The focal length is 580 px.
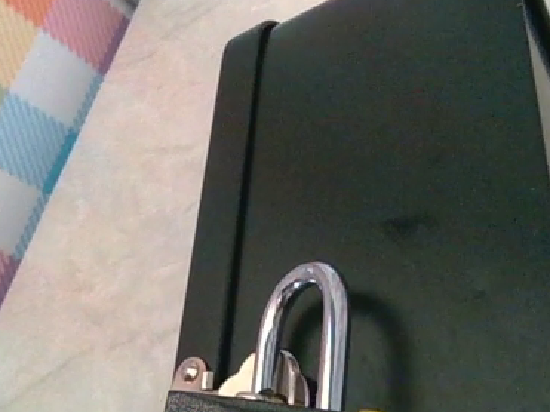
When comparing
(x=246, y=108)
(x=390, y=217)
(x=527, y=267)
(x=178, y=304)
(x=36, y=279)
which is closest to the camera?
(x=527, y=267)

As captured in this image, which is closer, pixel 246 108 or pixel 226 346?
pixel 226 346

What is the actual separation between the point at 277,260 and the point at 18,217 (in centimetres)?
62.5

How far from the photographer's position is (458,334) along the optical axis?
102 mm

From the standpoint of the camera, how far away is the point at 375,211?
0.415 ft

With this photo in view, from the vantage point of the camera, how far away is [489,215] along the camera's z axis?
0.358 ft

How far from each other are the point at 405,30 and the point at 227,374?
0.306 feet

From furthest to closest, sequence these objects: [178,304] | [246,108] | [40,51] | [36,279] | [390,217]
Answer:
1. [40,51]
2. [36,279]
3. [178,304]
4. [246,108]
5. [390,217]

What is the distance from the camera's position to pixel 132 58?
66.5cm

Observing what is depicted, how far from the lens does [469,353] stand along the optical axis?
0.323 ft

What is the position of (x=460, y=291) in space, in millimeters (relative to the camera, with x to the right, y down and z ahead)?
(33, 15, 106)

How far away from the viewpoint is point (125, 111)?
618mm

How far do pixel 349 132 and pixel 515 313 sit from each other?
6.1 cm

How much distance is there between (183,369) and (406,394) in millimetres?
56

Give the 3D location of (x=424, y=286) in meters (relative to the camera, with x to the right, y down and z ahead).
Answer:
(0.028, 0.015, 0.110)

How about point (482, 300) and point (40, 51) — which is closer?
point (482, 300)

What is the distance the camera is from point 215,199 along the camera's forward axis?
160 millimetres

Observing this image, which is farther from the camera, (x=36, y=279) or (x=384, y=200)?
(x=36, y=279)

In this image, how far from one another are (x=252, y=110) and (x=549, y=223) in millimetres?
90

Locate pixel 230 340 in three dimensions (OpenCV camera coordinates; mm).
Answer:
(-10, 31, 135)

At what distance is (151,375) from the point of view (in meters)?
0.411

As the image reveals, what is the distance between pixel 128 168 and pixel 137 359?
20.8 centimetres

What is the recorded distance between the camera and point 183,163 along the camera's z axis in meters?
0.506
